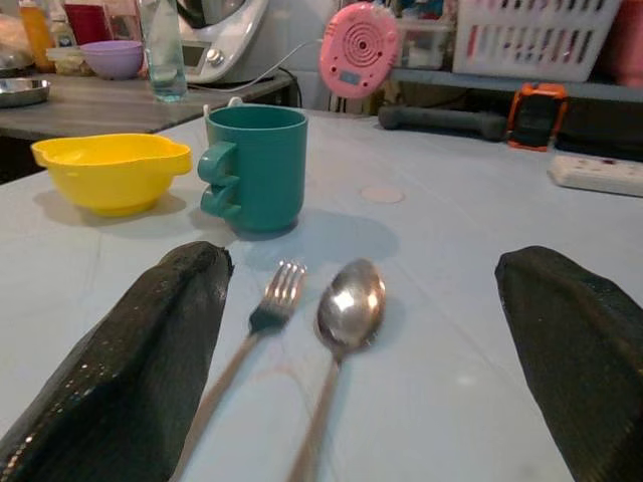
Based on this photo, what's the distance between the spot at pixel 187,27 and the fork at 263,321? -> It's about 925 mm.
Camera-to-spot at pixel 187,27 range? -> Around 951 mm.
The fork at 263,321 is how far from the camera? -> Approximately 250 mm.
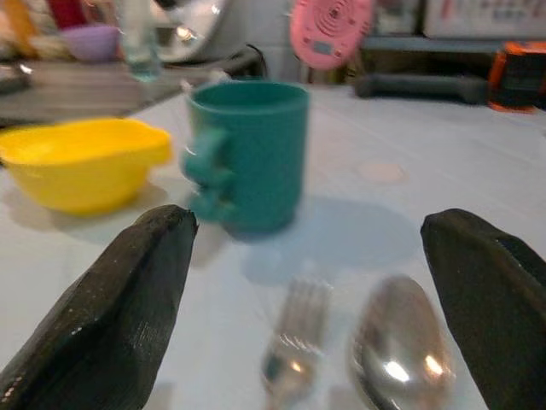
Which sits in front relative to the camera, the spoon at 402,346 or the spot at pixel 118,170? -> The spoon at 402,346 is in front.
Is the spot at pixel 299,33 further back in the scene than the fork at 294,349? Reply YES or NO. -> YES
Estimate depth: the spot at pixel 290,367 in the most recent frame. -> The camera is 156 mm from the spot at pixel 290,367 in the most recent frame.
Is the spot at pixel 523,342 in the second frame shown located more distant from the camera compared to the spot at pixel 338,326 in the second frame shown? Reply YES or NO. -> NO
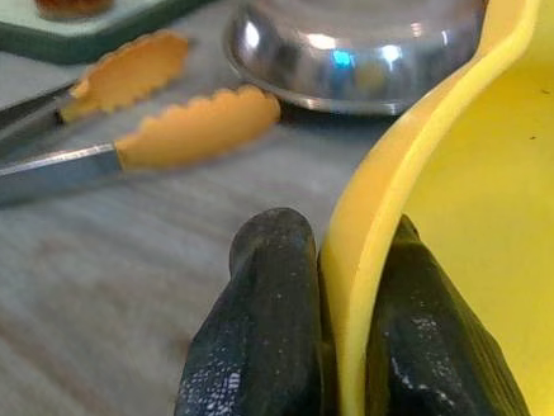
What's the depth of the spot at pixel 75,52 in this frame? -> About 391 mm.
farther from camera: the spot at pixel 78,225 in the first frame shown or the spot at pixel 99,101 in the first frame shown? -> The spot at pixel 99,101 in the first frame shown, I'd say.
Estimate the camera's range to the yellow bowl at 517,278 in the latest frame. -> Somewhere near 129 mm.
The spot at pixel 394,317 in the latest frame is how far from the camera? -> Roughly 62 mm.
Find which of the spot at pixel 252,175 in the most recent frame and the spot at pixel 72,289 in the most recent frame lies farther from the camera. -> Probably the spot at pixel 252,175 in the most recent frame.
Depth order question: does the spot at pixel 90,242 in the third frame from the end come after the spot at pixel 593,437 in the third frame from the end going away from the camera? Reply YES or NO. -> YES
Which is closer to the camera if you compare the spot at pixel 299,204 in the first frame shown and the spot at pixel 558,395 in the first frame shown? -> Closer: the spot at pixel 558,395 in the first frame shown
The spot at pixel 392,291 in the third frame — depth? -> Roughly 64 mm from the viewpoint.
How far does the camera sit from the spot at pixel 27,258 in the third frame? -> The camera is 238 mm from the spot at pixel 27,258 in the third frame.
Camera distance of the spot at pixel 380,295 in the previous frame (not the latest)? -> The depth is 170 mm.
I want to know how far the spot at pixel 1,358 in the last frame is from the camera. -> Depth: 198 mm.
